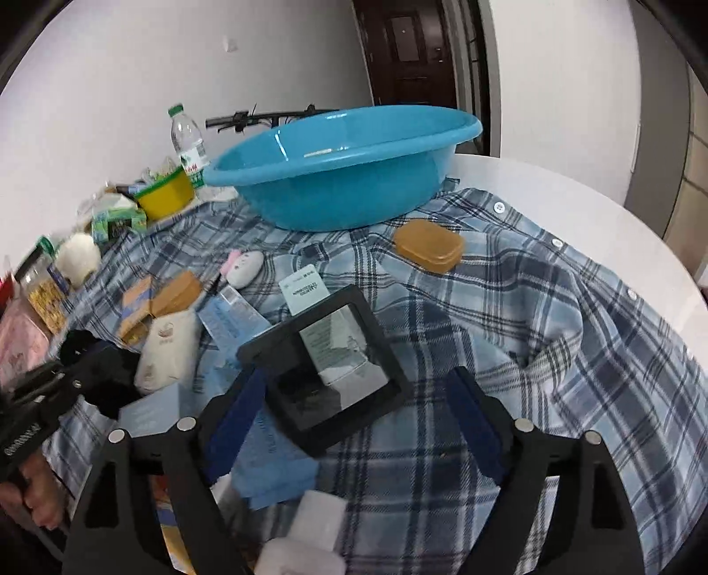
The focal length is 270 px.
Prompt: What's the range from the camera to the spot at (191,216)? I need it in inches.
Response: 14 in or so.

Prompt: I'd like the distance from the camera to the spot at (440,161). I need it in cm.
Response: I'd estimate 24 cm.

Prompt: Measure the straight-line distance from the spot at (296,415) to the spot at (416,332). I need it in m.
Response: Looks like 0.08 m.

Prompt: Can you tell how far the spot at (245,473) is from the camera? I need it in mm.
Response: The camera is 100 mm from the spot at (245,473).

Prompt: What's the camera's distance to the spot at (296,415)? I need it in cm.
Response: It's 12 cm away.

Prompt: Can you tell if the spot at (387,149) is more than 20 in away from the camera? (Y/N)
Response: N

